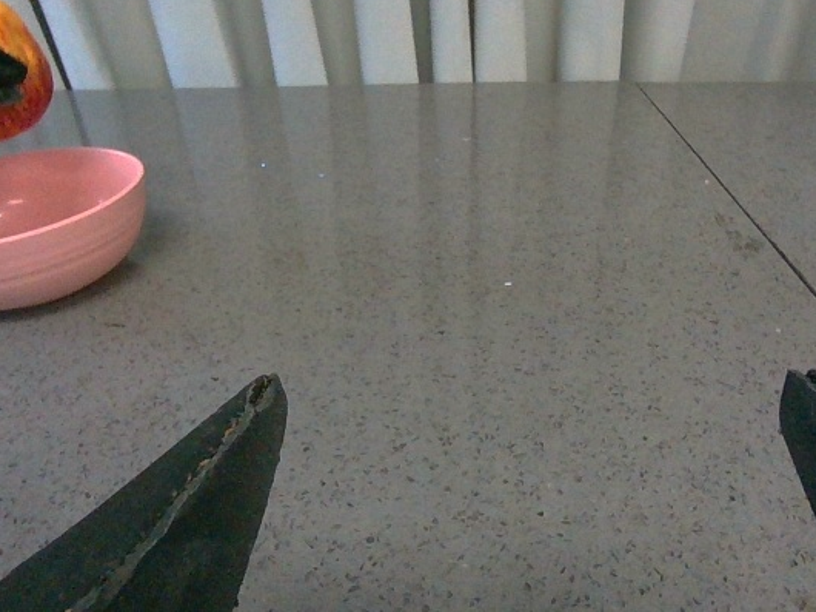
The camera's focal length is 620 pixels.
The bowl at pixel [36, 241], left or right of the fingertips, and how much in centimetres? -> Laterally, the bowl lies away from the gripper tips by 21.3 cm left.
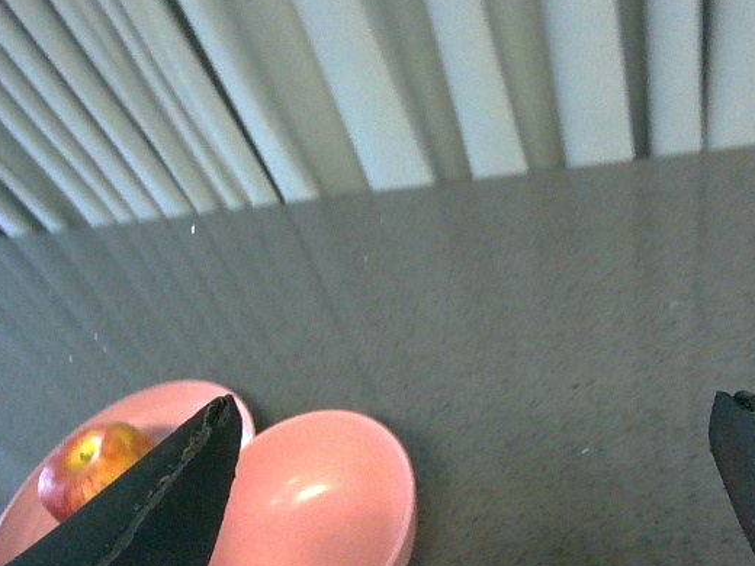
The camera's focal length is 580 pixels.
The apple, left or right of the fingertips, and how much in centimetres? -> Laterally, the apple lies away from the gripper tips by 21.7 cm left.
